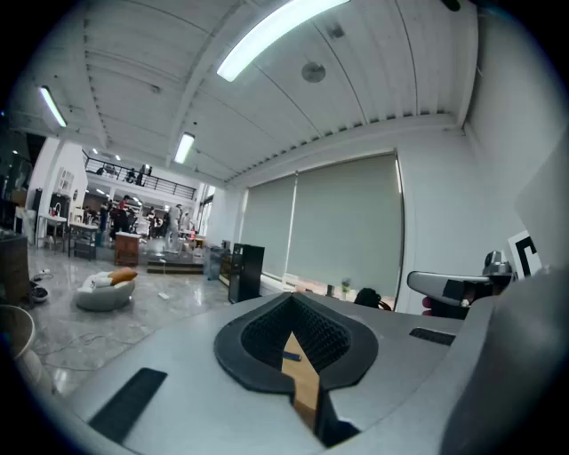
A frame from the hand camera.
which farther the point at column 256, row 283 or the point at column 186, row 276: The point at column 186, row 276.
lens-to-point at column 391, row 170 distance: 1.5 meters.
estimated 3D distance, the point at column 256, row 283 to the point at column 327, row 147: 2.5 meters.
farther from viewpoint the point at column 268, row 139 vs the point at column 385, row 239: The point at column 268, row 139.
